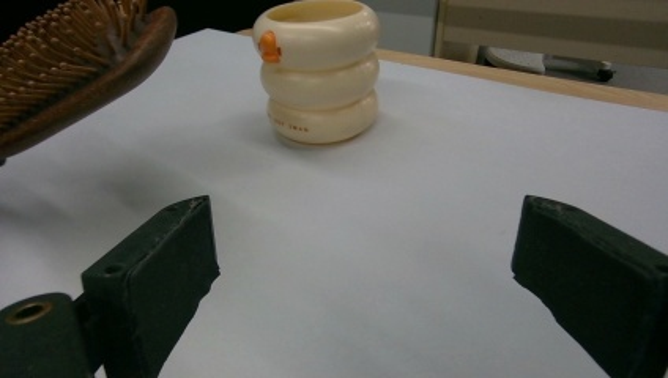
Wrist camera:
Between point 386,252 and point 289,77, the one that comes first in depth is point 386,252.
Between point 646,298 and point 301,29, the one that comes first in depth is point 646,298.
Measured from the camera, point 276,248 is 21.1 cm away.
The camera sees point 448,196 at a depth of 23.6 cm.
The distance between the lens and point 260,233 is 22.1 cm.
